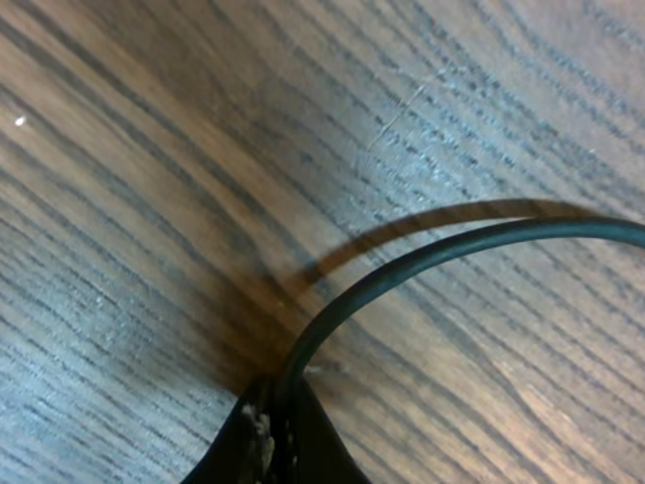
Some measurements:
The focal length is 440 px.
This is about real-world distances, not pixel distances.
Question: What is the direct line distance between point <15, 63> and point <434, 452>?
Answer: around 4.7 inches

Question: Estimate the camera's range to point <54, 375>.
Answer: around 3.5 inches

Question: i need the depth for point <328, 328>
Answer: around 3.7 inches

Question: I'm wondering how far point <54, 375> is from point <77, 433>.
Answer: around 0.6 inches

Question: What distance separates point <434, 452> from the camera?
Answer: around 4.2 inches

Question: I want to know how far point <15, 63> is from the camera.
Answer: around 2.9 inches

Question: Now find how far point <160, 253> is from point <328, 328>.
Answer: around 1.5 inches

